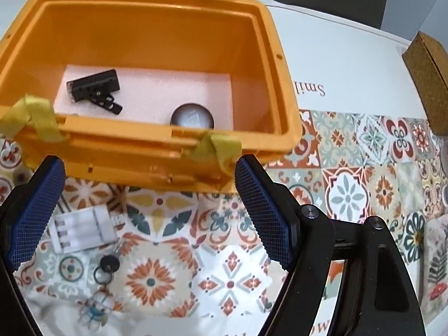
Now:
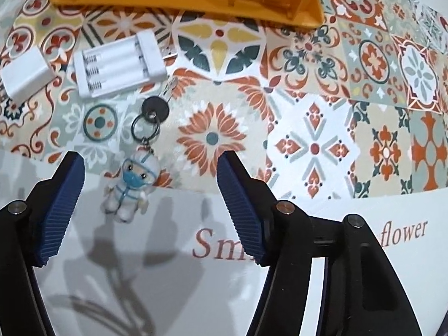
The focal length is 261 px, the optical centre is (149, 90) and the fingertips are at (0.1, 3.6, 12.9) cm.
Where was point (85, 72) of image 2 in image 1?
[57, 233]
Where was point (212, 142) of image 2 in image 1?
[150, 284]
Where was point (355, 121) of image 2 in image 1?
[269, 260]
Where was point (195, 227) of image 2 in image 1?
[141, 334]
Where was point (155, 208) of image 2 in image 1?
[112, 323]
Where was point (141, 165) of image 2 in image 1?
[101, 304]
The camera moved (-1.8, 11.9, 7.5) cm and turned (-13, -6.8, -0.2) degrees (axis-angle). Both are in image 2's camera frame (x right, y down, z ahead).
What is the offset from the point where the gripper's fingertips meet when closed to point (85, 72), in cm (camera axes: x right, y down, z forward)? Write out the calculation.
Same point in image 1: (57, 233)
Lens distortion: too large to triangulate
Depth by eye ≈ 21.5 cm
Right of the camera = (x - centre x) * depth / focal length = (85 - 149) * 21.5 / 261 = -5.3 cm
Down from the camera = (y - centre y) * depth / focal length = (72 - 90) * 21.5 / 261 = -1.5 cm
From the fingertips = (right, down, depth) - fingertips = (-5.3, -1.5, 21.5) - (0.1, 3.6, 12.9) = (-5.4, -5.1, 8.6) cm
If I closed now, would that point be between the fingertips? no
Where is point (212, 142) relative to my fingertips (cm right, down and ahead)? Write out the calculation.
Same point in image 1: (150, 284)
Lens distortion: too large to triangulate
Depth by eye ≈ 19.8 cm
Right of the camera ≈ 4.9 cm
Down from the camera ≈ 4.1 cm
From the fingertips = (right, down, depth) - fingertips = (4.9, 4.1, 19.8) - (0.1, 3.6, 12.9) = (4.8, 0.5, 6.9) cm
If I closed now, would that point be between the fingertips? no
